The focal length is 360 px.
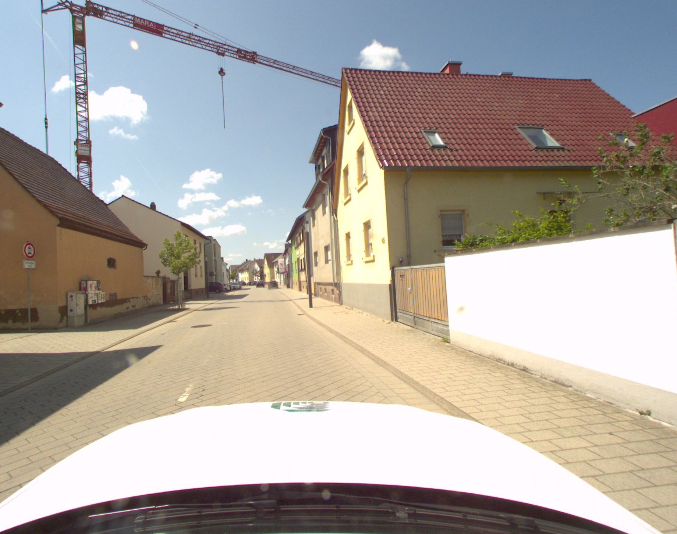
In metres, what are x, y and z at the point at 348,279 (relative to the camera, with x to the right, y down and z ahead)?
(0.43, 0.59, 17.16)

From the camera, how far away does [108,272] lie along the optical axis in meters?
16.9

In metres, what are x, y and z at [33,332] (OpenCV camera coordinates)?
(-10.98, 2.34, 11.63)

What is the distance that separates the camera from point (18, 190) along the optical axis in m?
12.3

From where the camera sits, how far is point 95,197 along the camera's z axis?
21.2 meters

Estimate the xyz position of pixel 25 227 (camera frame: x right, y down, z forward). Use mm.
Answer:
(-11934, -1502, 12288)

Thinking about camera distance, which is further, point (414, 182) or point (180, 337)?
point (414, 182)

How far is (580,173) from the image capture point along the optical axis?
13.6 meters

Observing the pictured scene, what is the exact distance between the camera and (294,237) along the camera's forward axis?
45431 millimetres

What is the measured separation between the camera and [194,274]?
3680 centimetres

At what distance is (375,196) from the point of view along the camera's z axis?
1261cm

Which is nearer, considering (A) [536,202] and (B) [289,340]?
(B) [289,340]

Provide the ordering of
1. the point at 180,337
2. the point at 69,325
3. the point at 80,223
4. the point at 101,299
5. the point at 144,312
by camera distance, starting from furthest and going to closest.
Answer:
the point at 144,312 → the point at 101,299 → the point at 80,223 → the point at 69,325 → the point at 180,337

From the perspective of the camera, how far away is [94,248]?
15.6 m

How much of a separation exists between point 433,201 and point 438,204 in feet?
0.72

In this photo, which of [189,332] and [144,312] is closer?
[189,332]

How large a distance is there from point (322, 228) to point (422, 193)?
36.4 ft

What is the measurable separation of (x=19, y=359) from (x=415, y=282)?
31.5ft

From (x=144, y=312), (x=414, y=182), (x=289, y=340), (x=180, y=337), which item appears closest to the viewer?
(x=289, y=340)

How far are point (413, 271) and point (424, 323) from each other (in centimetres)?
144

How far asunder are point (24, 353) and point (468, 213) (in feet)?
43.9

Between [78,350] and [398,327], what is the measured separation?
27.5ft

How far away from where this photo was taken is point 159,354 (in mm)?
7535
